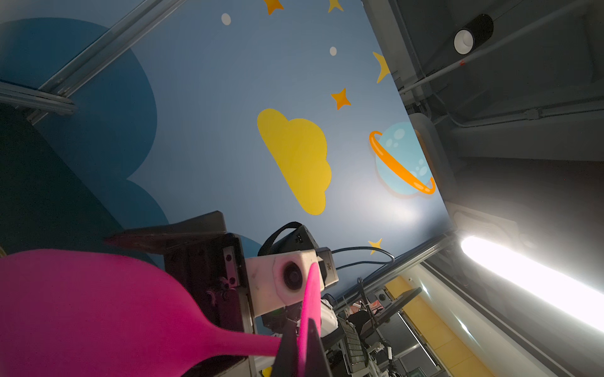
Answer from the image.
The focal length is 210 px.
The actual distance between the surface at (158, 87) and the surface at (137, 98) is close to 6.7 cm.
The picture puts the surface at (433, 215) at a depth of 77.4 cm.
In the comparison between the surface at (209, 311) and the surface at (186, 152), the closer to the camera is the surface at (209, 311).
Along the camera's viewing axis, the surface at (104, 100) is 60.3 cm out.
When the surface at (158, 87) and the surface at (380, 213) are compared by distance to the camera, the closer is the surface at (158, 87).
Looking through the camera, the surface at (137, 98) is about 60.7 cm away.
In the real scene, the surface at (186, 152) and the surface at (209, 311) are separated by 59.0 cm, point to point.
